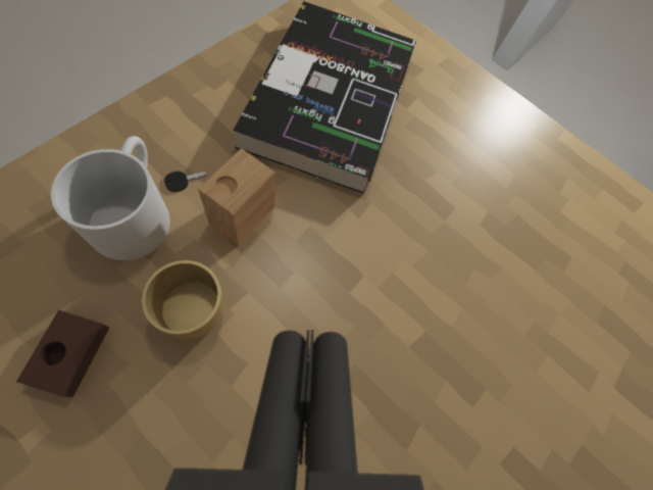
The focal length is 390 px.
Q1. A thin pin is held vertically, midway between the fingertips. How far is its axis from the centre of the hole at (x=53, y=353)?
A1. 211 millimeters

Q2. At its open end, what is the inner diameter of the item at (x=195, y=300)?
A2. 63 millimeters

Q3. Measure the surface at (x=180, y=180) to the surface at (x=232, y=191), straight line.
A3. 108 millimeters

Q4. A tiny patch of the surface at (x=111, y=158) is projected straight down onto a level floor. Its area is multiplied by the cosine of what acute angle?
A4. 90°

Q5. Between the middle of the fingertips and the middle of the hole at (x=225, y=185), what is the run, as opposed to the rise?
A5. 195 millimeters

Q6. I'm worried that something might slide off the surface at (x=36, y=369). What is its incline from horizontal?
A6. 0°

